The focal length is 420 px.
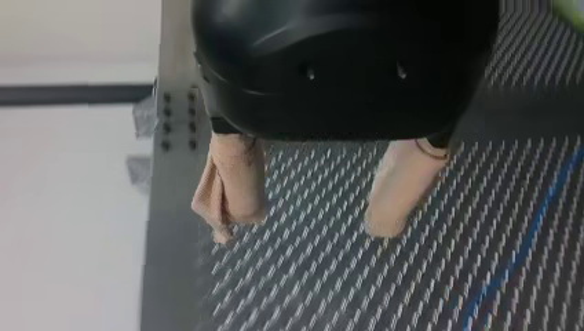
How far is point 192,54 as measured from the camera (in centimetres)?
62.3

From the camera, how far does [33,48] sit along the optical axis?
63.8cm

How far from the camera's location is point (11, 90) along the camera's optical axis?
56.9 centimetres

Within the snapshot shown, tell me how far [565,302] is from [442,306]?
12.4cm

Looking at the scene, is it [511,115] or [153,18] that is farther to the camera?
[153,18]

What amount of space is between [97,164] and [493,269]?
445 millimetres

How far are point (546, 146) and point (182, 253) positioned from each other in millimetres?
484

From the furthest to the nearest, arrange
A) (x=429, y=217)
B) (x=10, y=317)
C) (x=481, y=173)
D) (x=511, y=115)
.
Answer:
(x=511, y=115) → (x=481, y=173) → (x=429, y=217) → (x=10, y=317)

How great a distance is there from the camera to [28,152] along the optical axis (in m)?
0.494

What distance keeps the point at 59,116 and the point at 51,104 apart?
1.53 inches

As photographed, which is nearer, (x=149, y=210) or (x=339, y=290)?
(x=339, y=290)

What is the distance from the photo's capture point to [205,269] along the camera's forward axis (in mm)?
384

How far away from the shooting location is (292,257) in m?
0.403

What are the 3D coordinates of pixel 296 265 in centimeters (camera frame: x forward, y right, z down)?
(39.7, 0.0, 8.2)

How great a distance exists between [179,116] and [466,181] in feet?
1.177

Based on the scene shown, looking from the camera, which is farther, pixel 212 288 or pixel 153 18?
pixel 153 18

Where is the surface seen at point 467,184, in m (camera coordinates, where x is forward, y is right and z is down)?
(0.497, 0.202, 0.007)

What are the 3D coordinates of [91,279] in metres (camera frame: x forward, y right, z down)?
(0.386, -0.188, 0.092)

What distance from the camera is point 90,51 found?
2.127 ft

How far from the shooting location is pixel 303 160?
1.624 ft

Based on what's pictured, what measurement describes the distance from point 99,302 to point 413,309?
280 millimetres

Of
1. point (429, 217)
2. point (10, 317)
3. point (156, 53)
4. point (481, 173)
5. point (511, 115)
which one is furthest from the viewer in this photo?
point (156, 53)

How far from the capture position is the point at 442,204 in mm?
471
